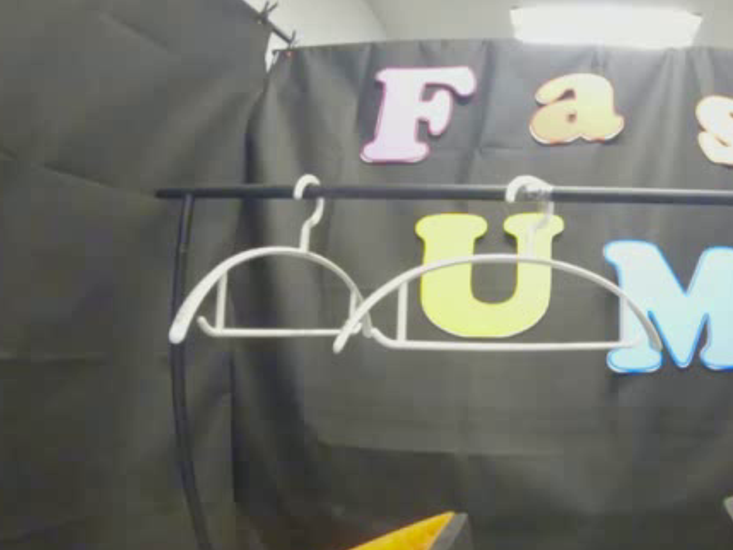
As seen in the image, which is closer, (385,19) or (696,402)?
(696,402)

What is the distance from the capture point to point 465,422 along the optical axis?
1.023 meters

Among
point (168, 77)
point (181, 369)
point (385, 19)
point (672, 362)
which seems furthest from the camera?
point (385, 19)

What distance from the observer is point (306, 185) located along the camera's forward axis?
2.134ft

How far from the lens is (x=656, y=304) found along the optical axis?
0.989 m

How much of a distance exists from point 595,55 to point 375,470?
1.328m

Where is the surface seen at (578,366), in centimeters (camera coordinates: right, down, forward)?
(39.9, 20.8, 98.8)

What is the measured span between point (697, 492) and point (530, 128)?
1058mm

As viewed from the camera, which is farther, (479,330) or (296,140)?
(296,140)

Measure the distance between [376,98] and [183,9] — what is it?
0.646 m

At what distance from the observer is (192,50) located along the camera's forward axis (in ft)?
4.417

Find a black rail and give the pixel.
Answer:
[605,197]

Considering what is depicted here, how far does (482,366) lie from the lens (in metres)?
1.056

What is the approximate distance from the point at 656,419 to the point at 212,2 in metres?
1.653

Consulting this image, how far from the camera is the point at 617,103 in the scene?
4.043 feet

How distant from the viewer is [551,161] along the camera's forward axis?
4.095ft

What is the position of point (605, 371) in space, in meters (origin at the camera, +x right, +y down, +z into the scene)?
(0.449, 0.221, 0.968)

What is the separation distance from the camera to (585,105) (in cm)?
126.8
